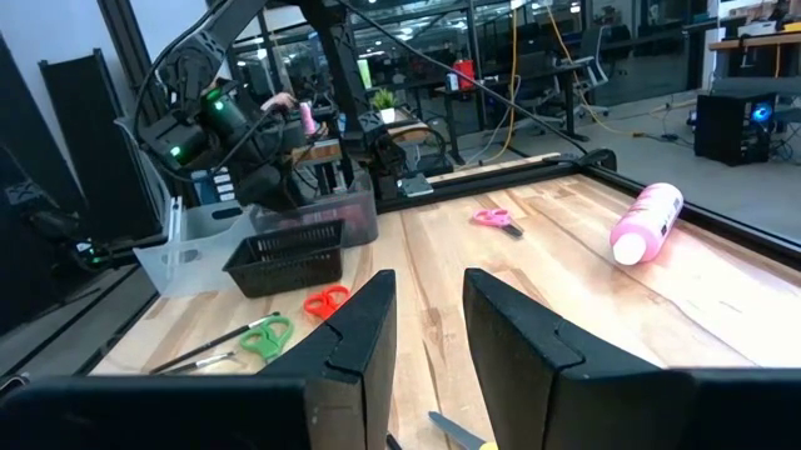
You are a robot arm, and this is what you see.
Question: Estimate the camera-relative 3D coordinates of the green scissors. Units: centimetres. Axes: x right, y down, z forward.
Answer: (-14.7, 12.7, 42.8)

Question: Along the camera's axes (x right, y down, z forward), how many centimetres is the pink paint bottle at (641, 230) from the gripper's fingertips in x, in y, and in z? Make each value positive if it lies on that axis's positive side of the fingertips.
Answer: (24.4, -1.0, 31.3)

